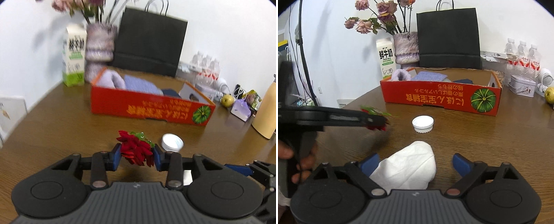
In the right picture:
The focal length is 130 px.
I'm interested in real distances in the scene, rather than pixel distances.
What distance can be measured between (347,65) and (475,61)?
0.90 metres

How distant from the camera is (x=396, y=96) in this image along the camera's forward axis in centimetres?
35.7

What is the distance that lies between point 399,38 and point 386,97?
0.30 meters

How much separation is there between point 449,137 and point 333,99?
4.426ft

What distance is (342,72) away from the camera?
0.88 m

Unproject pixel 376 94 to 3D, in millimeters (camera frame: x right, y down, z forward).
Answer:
(-162, -120, 486)

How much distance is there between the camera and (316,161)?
199 mm

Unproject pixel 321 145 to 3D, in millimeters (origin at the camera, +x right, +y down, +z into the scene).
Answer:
(-229, 51, 245)

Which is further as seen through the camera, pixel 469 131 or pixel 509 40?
pixel 509 40

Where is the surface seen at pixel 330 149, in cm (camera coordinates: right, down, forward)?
(-18.5, 5.6, 22.9)

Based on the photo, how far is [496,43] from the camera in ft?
1.32

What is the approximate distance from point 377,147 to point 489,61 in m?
0.47

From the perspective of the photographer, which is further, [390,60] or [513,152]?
[390,60]

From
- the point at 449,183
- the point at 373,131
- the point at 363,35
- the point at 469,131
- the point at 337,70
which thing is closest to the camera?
the point at 449,183

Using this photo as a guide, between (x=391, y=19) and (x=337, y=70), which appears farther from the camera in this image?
(x=337, y=70)

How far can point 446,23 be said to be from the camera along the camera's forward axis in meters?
0.37

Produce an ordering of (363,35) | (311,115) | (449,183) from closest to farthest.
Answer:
(311,115) < (449,183) < (363,35)

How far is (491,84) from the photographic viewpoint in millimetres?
362

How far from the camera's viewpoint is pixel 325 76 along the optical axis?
1000mm

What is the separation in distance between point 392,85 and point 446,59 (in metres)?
0.26

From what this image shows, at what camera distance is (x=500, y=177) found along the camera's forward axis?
0.06 metres

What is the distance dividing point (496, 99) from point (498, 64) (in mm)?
265

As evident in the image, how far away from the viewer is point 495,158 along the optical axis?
167 millimetres
